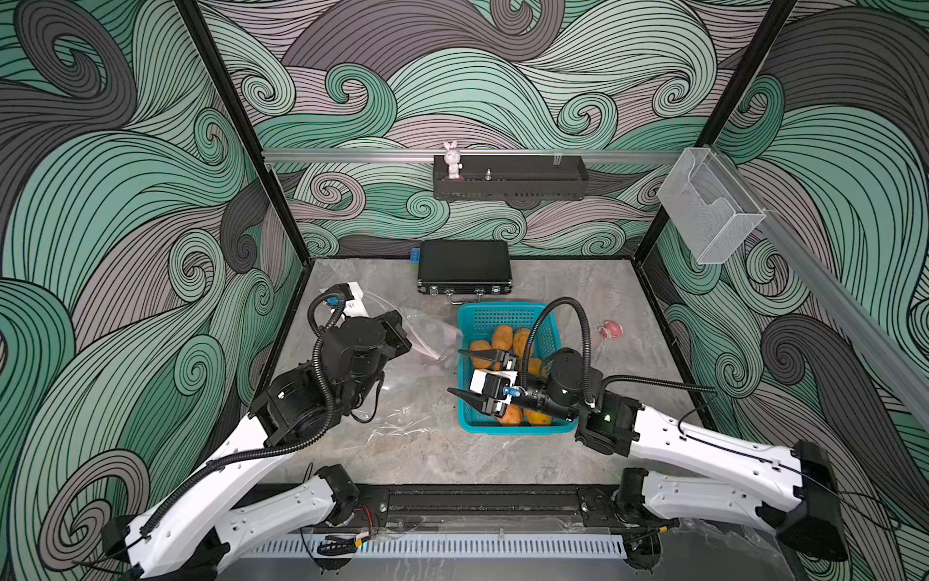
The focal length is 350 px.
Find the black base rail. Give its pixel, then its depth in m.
(410, 505), 0.760 m
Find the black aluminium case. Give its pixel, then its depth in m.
(439, 260), 1.166 m
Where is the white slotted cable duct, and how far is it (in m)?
(244, 548), 0.495 m
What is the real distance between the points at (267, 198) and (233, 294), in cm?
32.5
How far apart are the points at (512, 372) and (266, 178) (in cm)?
89.3
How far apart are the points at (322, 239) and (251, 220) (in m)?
0.28
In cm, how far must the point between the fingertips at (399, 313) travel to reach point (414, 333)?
5.2
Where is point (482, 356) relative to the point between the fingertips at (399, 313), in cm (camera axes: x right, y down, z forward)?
14.7, 6.4, -6.7
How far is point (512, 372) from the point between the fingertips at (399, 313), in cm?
22.7
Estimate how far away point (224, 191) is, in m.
0.86
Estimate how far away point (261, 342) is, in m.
1.01
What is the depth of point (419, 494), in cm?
77.7
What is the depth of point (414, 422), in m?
0.86
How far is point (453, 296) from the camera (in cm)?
110.4
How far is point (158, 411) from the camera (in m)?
0.67
